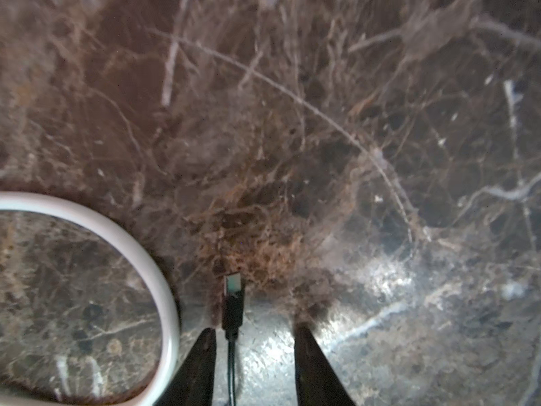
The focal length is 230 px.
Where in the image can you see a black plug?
(233, 310)

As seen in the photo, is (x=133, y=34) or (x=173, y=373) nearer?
(x=133, y=34)

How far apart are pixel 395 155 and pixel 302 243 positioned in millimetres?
46

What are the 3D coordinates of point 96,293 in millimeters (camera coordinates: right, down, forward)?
(-80, 39, 98)

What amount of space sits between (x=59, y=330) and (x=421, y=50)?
188 mm

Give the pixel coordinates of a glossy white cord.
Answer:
(150, 272)

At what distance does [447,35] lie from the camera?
83 millimetres

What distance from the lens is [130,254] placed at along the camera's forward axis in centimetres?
8.8

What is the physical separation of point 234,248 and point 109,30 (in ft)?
0.30

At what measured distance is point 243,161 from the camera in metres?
0.09

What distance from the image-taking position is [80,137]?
8.7 centimetres

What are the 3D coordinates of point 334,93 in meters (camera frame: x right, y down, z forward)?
(0.023, -0.037, 0.085)

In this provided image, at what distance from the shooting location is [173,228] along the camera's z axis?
93 millimetres

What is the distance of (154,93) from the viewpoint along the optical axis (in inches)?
3.34

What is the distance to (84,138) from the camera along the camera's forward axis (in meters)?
0.09

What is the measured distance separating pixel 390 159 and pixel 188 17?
88mm

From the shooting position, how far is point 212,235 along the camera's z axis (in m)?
0.09
